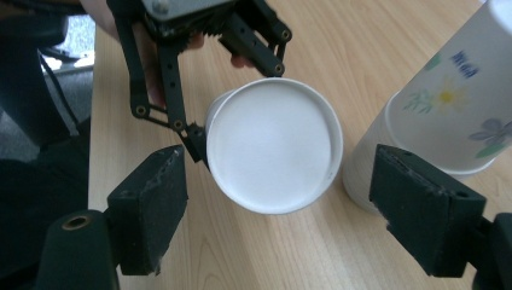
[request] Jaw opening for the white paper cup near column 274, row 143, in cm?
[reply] approximately 7.7 cm
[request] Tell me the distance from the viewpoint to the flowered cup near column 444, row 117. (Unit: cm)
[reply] approximately 13.7 cm
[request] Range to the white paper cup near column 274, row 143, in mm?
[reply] approximately 151 mm
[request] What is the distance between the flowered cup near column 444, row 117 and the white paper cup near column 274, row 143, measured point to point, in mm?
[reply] approximately 91 mm
